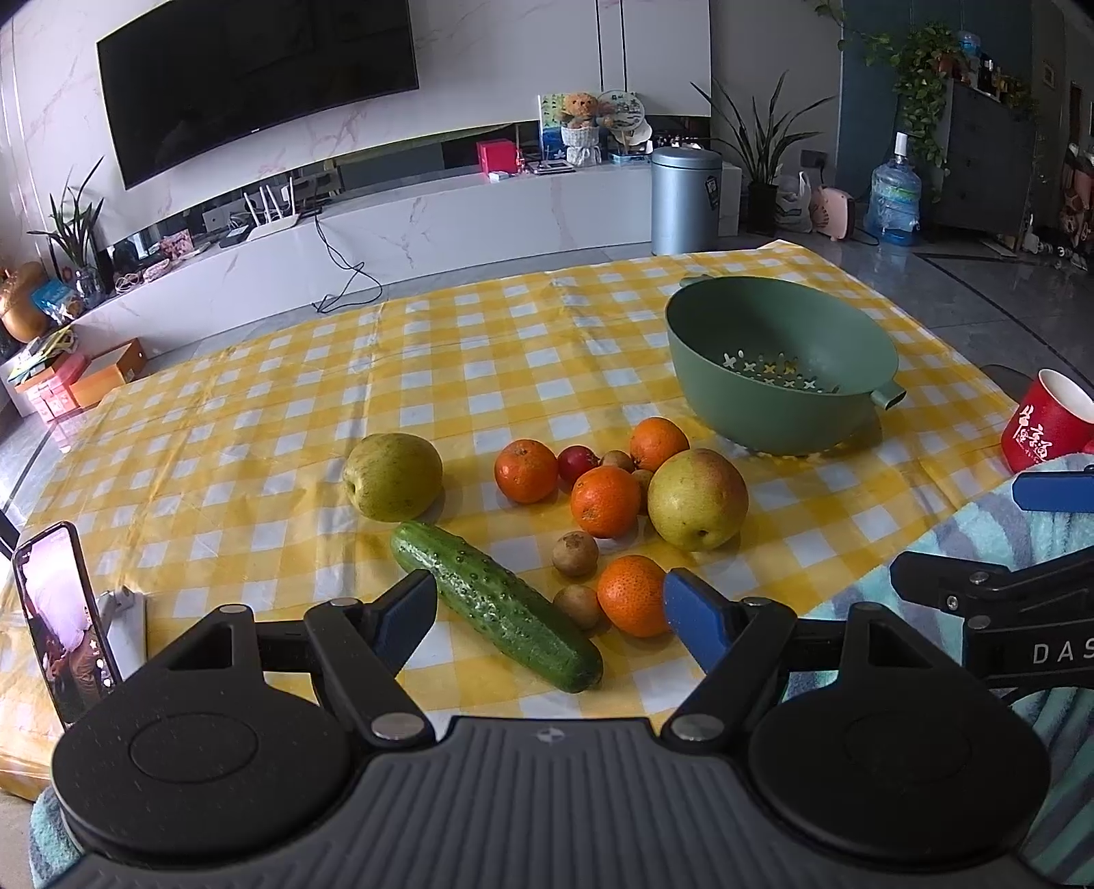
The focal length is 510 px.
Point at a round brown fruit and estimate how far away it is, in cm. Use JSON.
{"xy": [575, 554], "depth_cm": 30.3}
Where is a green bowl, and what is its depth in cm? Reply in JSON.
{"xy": [784, 368], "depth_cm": 46.5}
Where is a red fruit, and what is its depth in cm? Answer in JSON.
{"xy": [575, 461], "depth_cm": 35.9}
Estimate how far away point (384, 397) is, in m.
0.476
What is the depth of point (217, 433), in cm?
46.1
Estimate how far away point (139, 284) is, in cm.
145.3
